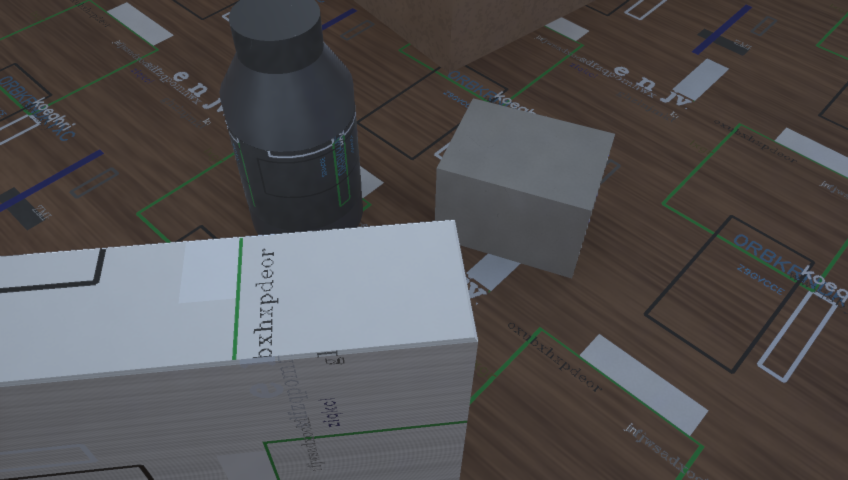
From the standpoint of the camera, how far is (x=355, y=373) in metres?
0.168

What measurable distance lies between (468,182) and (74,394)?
0.514ft

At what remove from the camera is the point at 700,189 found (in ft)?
1.061

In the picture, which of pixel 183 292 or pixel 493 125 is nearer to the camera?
pixel 183 292

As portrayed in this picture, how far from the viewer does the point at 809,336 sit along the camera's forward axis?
0.900 feet

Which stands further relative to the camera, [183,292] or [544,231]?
[544,231]

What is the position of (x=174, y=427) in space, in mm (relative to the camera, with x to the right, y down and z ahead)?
(-62, 47, 178)

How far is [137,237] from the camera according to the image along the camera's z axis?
30.1 cm

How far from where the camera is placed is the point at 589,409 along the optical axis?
254 mm

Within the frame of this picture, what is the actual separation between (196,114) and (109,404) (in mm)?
214

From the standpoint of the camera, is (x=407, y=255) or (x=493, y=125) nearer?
(x=407, y=255)

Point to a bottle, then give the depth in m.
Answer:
(291, 120), 0.244 m

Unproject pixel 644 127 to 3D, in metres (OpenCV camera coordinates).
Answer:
(0.108, -0.055, 0.349)

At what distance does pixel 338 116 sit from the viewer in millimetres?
253

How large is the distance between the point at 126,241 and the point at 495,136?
160mm

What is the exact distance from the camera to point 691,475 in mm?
239

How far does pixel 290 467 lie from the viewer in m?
0.205

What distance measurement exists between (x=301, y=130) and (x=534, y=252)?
105mm
